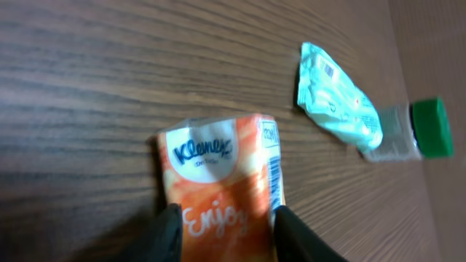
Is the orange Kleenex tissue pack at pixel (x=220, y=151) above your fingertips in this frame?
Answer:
Yes
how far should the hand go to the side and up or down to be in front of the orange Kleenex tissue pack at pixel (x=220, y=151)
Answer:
Left 0.4 centimeters / up 2.4 centimeters
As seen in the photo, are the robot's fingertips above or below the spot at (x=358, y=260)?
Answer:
Above
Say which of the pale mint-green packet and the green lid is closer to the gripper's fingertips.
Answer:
The pale mint-green packet
